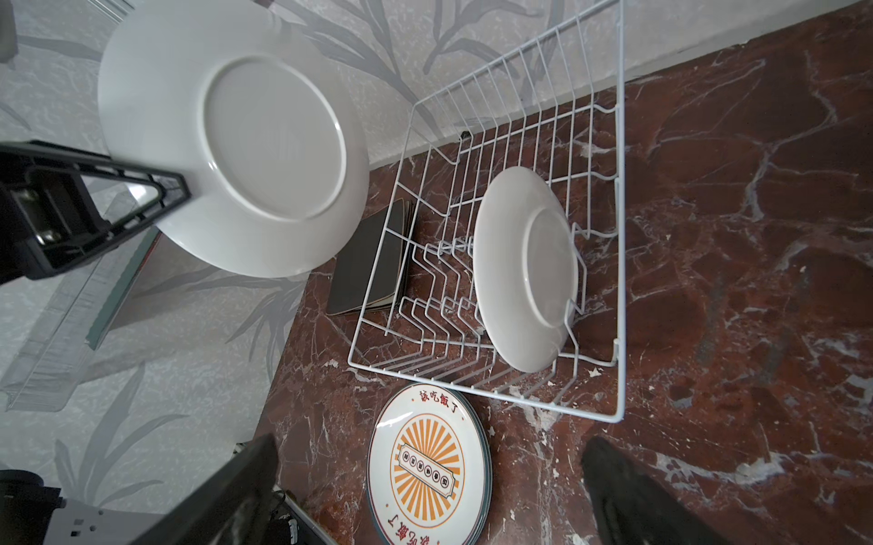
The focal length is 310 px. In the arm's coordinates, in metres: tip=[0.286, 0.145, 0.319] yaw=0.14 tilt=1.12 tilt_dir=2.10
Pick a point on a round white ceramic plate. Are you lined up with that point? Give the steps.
Round white ceramic plate: pixel (225, 103)
Spot straight below the gripper: (613, 455)
Offset right in the picture ≈ -0.100 m
Offset up in the picture ≈ 0.178 m
Picture right, in the arm's axes = (cos(yaw), sin(yaw)) = (cos(0.14), sin(0.14)) = (0.990, 0.140)
Picture up, in the arm's axes = (-sin(yaw), cos(yaw)) = (-0.140, 0.990)
Move = offset right * picture right + offset up * picture up = -0.100 * (0.990, 0.140) + 0.178 * (-0.140, 0.990) = (-0.124, 0.162) m
New position = tip + move = (0.286, 0.145) + (-0.124, 0.162) = (0.162, 0.307) m
Distance to move = sqrt((-0.124)^2 + 0.162^2) = 0.204 m
Lined up (within 0.02 m)? 0.204 >= 0.02, so no
